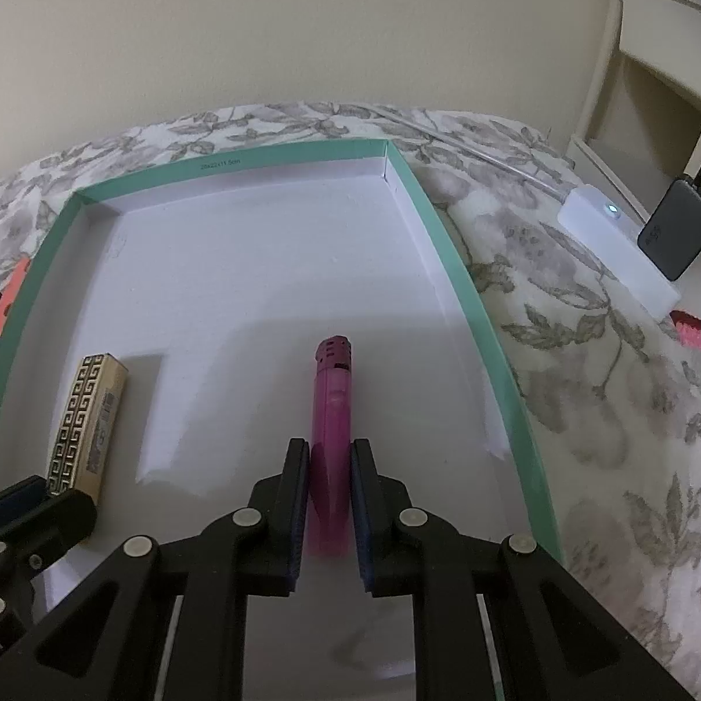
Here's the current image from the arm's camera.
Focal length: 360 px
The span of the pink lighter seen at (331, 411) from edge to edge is 1.3 centimetres.
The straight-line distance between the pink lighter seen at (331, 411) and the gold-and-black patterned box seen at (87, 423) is 10.0 centimetres.
